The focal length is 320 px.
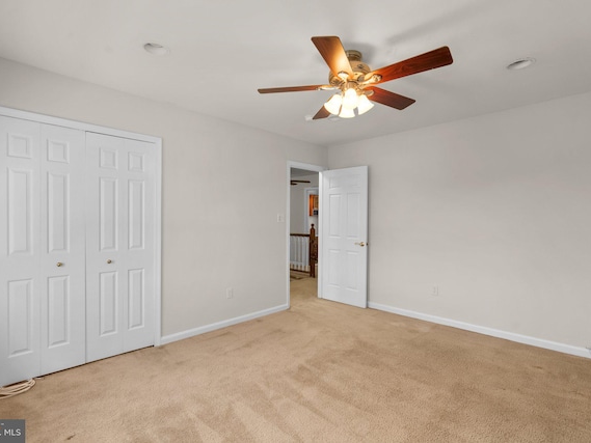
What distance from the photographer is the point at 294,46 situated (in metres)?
2.25

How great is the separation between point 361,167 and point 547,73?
2.38m

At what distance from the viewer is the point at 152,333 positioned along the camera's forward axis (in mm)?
3257

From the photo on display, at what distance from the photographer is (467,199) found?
392 cm

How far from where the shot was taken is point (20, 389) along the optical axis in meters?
2.37

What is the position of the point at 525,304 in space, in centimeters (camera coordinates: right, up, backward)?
(246, -89, -352)

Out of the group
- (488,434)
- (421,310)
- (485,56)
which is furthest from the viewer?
(421,310)

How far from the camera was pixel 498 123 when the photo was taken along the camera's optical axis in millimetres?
3676

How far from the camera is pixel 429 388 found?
2.55m

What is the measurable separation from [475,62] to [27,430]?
4.03 metres

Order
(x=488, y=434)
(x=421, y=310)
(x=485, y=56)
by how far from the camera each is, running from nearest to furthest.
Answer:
(x=488, y=434) < (x=485, y=56) < (x=421, y=310)

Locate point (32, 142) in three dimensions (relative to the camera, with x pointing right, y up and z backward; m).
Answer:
(-2.13, 0.64, -2.53)

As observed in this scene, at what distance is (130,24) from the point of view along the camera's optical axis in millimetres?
2005

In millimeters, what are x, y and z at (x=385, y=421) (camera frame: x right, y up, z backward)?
(590, -1316, -2119)

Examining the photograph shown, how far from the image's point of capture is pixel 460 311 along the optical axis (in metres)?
3.97

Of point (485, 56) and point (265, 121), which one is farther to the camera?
point (265, 121)

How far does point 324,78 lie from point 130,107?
1898mm

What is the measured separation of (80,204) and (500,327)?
450 cm

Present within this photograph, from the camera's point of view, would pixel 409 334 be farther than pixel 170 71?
Yes

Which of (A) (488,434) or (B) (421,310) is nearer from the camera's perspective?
(A) (488,434)

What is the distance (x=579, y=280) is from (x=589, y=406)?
1326mm

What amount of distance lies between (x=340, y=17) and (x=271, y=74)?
33.5 inches

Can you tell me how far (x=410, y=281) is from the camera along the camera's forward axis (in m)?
4.40
